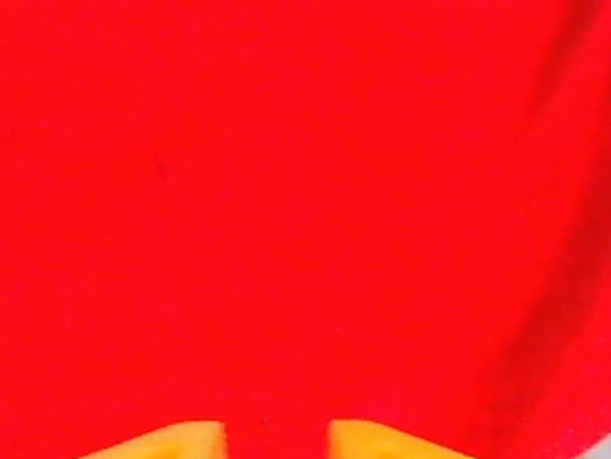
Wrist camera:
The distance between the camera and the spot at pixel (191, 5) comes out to 19.7 cm.
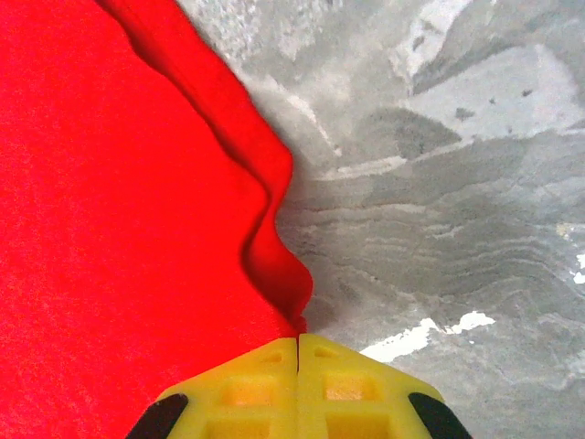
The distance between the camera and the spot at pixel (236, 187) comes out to 11.2 cm.
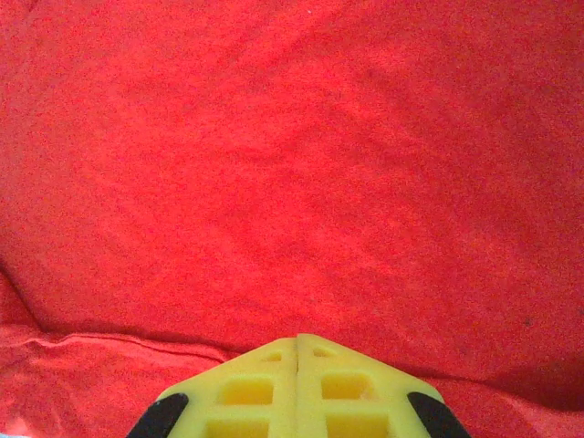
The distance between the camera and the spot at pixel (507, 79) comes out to 14.4 cm.
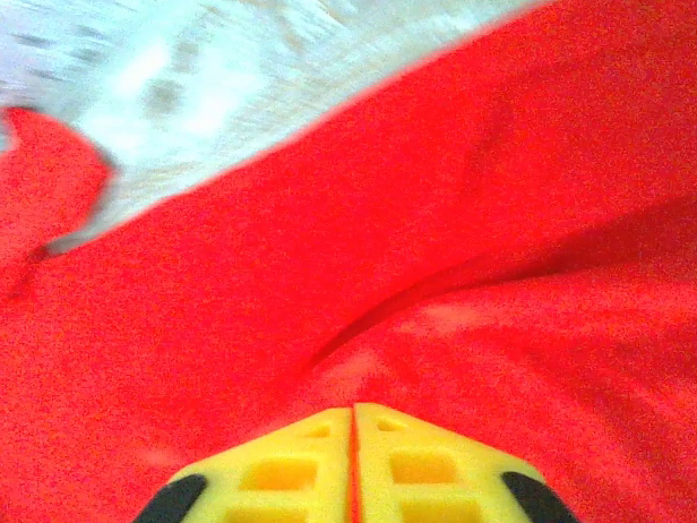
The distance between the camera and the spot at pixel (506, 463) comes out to 6.6 cm.
